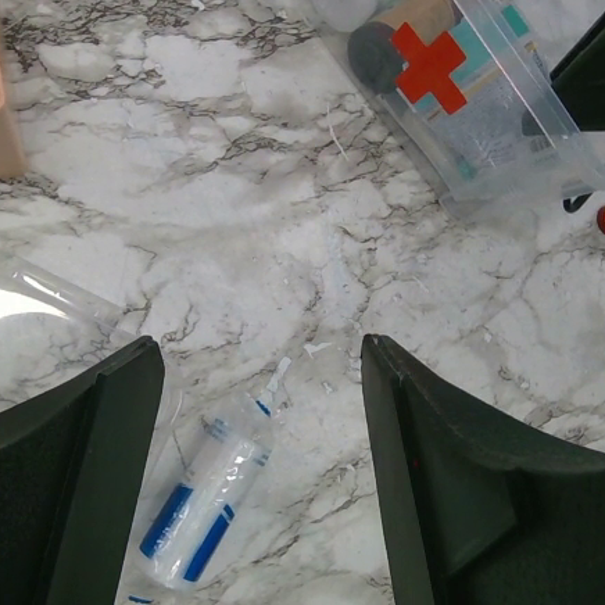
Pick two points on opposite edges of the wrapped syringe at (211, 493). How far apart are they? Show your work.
Real span ≈ 3.1 cm
Endpoints: (182, 478), (236, 506)
Span in the image = √((236 − 182)² + (506 − 478)²) = 61 px
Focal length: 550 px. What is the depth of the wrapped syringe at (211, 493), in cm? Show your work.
Distance from the camera = focal length × real span / span in the image = 550 × 3.1 / 61 = 28.0 cm
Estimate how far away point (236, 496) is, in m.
0.28
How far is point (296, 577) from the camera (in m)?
0.31
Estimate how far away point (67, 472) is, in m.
0.08
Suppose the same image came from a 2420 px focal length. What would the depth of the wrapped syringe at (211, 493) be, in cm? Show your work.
Distance from the camera = focal length × real span / span in the image = 2420 × 3.1 / 61 = 123.0 cm
